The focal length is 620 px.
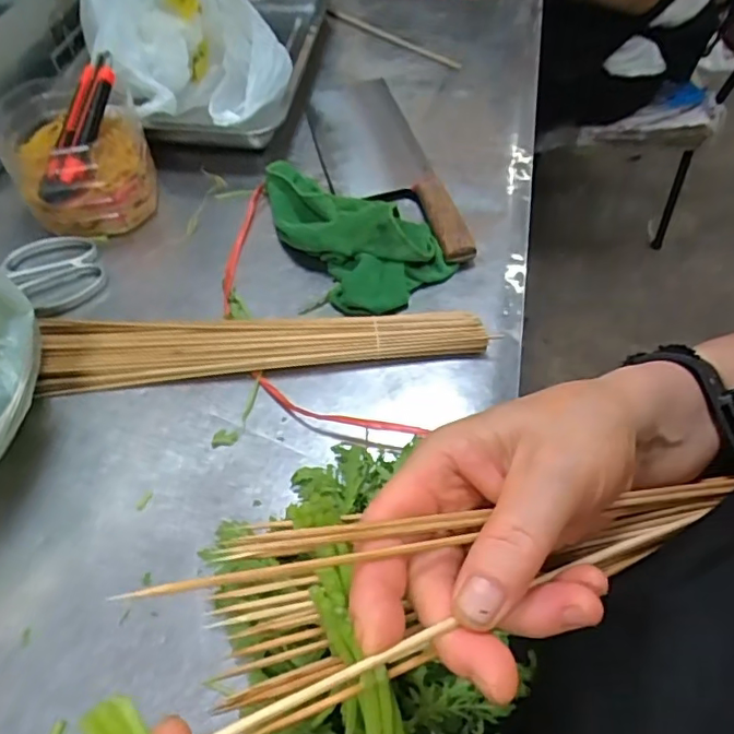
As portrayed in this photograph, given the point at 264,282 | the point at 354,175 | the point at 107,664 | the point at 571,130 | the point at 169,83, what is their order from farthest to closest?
the point at 571,130 > the point at 169,83 > the point at 354,175 > the point at 264,282 > the point at 107,664

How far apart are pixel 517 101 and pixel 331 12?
0.360 m

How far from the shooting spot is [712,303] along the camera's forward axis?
1.395 metres

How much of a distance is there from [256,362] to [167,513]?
14.3 centimetres

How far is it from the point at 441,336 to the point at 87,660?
13.69 inches

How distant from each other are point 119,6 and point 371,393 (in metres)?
0.598

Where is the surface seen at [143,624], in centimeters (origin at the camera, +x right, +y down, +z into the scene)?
(-15.1, 17.4, 41.8)

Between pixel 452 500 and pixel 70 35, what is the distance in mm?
919

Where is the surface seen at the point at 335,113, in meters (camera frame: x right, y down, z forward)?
(-0.038, -0.309, 0.753)

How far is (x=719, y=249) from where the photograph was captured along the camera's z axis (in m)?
1.408

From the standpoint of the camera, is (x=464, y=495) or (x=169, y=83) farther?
(x=169, y=83)

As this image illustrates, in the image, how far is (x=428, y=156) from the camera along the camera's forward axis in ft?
2.275

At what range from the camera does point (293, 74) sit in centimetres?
77.5

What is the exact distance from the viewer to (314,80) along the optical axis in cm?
81.0

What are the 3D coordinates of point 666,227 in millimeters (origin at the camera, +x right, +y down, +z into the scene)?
(677, -315, 1398)

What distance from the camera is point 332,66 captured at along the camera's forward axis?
33.67 inches

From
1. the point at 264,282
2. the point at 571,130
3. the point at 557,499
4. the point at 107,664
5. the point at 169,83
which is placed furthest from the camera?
the point at 571,130

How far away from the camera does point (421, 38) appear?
821 millimetres

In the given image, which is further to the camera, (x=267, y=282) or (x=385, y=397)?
(x=267, y=282)

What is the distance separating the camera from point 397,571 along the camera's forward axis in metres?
0.194

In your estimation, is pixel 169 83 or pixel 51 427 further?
pixel 169 83

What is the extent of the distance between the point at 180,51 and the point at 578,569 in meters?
0.805

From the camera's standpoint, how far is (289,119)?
0.756 m
